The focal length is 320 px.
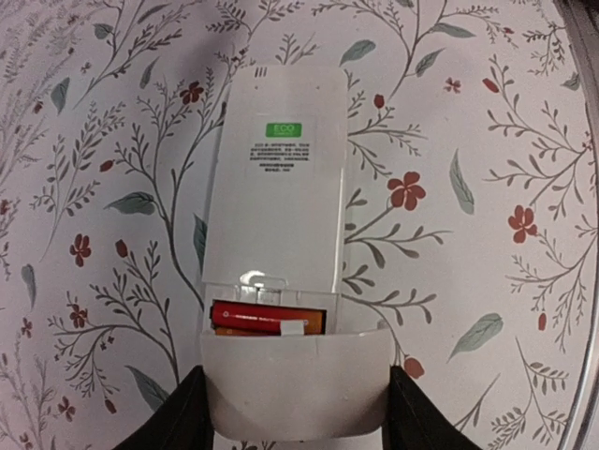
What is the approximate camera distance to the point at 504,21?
158 millimetres

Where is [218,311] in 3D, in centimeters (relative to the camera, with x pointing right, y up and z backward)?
(-3.0, -3.6, -11.8)

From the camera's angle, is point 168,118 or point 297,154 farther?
point 168,118

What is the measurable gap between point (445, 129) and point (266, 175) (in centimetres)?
9.2

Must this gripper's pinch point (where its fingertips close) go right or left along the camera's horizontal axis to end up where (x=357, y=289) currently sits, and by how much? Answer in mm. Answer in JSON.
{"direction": "right", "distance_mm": 25}

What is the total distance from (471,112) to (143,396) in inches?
8.55

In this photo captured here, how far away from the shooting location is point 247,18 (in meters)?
0.170

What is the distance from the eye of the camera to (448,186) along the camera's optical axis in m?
0.136

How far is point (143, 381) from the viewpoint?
127 millimetres

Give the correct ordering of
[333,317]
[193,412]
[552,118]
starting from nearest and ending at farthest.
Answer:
1. [193,412]
2. [333,317]
3. [552,118]

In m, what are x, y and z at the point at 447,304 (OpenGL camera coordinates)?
(0.065, -0.036, -0.125)

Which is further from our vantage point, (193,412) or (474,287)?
(474,287)

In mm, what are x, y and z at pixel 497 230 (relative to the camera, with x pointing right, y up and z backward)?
(94, -5, -130)

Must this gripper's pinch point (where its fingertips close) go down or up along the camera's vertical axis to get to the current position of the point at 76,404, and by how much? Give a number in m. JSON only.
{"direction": "down", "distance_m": 0.048}

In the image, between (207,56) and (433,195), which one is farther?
(207,56)

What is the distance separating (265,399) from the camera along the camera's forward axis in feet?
0.263

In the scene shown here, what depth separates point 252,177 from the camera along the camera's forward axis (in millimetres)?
126

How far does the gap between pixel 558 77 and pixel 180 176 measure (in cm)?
23.9

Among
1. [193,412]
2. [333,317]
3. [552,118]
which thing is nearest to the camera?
[193,412]

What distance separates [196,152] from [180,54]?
72 millimetres

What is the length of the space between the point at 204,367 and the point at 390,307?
0.080 meters

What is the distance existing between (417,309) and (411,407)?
63 mm

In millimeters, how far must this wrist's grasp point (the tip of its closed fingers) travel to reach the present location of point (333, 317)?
32

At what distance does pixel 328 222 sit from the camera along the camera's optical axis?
12.0 centimetres

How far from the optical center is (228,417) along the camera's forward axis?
0.264ft

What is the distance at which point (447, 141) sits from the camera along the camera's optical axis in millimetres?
141

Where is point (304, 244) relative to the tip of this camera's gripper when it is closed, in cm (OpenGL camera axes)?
(0.3, 4.4, -2.7)
